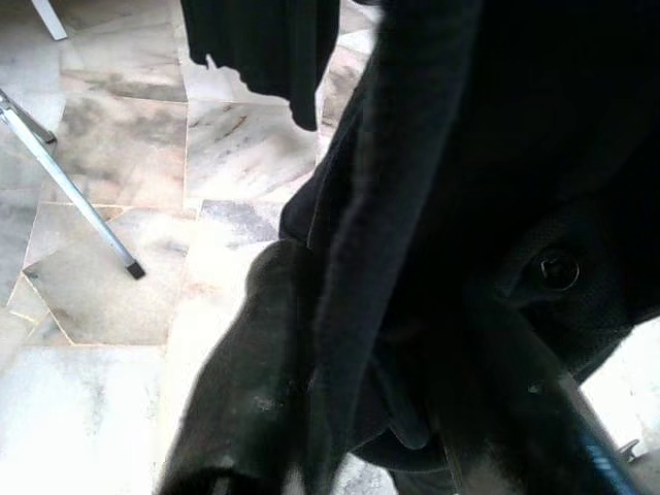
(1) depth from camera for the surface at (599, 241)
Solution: The depth of the surface at (599, 241) is 8.8 centimeters.
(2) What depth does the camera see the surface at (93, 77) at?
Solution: The depth of the surface at (93, 77) is 113.3 centimeters.
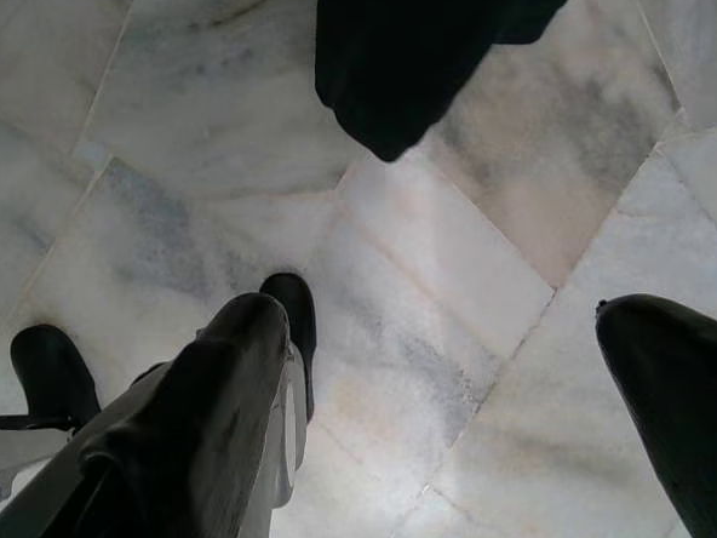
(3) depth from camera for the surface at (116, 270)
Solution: The depth of the surface at (116, 270) is 60.0 centimeters.
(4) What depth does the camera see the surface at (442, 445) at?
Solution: The depth of the surface at (442, 445) is 64.0 centimeters.
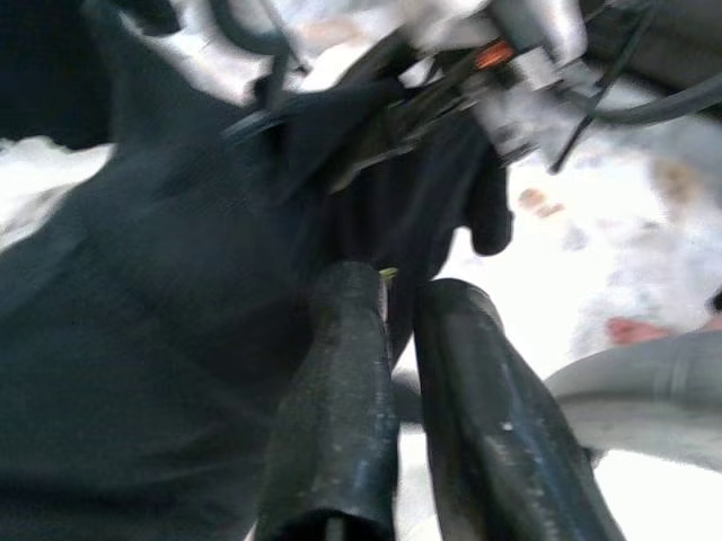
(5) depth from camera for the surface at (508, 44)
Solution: The depth of the surface at (508, 44) is 14.9 centimeters.
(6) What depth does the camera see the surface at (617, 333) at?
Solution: The depth of the surface at (617, 333) is 96.7 centimeters.
